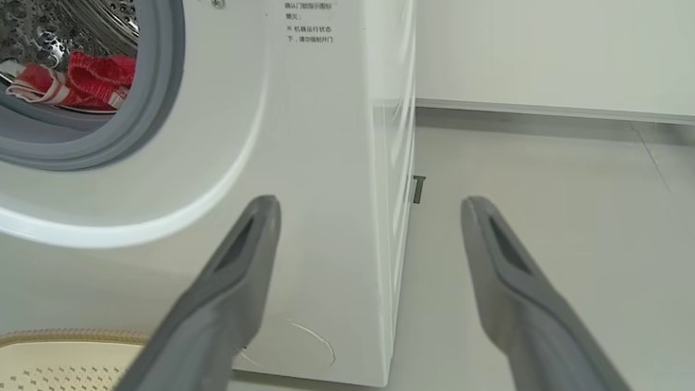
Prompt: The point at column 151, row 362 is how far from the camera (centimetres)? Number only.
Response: 6.5

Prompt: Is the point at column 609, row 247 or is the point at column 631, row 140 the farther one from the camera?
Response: point at column 631, row 140

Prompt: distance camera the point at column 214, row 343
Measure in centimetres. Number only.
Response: 7.1

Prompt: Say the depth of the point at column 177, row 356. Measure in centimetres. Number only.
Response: 6.6

